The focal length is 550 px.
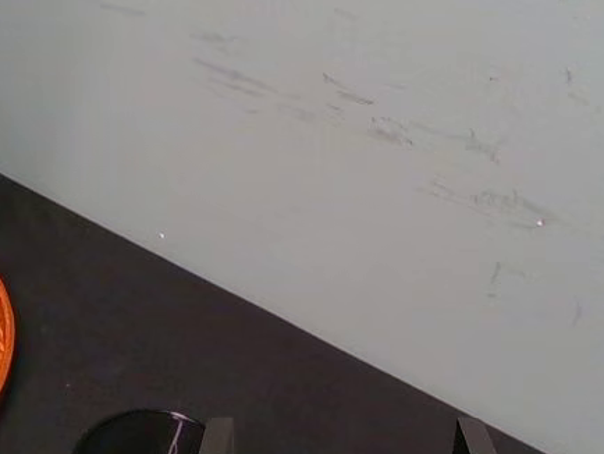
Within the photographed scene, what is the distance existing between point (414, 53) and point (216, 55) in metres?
0.14

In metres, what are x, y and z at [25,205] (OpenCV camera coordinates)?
(-0.230, -0.017, 0.468)

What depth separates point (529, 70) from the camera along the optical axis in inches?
13.59

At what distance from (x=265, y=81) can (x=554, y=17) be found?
195 millimetres

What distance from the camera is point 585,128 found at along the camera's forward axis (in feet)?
1.12

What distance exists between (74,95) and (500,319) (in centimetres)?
38.2

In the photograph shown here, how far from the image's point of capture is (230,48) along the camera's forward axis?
0.41m

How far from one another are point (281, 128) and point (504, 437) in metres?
0.28

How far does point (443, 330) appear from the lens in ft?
1.34

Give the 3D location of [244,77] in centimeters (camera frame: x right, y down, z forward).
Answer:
(-4.2, -10.8, 41.1)

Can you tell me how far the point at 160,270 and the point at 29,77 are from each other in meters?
0.20

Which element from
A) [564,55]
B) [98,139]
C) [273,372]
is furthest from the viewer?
[98,139]

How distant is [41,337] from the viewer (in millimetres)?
335

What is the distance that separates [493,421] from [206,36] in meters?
0.36

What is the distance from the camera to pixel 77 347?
337mm

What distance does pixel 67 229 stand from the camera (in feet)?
1.49

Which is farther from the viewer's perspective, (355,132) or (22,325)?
(355,132)

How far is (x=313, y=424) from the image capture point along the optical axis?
342mm

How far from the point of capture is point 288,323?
17.16 inches

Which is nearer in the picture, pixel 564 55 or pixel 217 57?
pixel 564 55

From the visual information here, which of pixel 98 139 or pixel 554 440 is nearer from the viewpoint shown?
pixel 554 440

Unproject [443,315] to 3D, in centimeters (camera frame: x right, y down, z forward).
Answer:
(10.7, 6.7, 40.6)

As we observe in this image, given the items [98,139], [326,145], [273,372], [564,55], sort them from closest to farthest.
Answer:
[564,55] → [273,372] → [326,145] → [98,139]
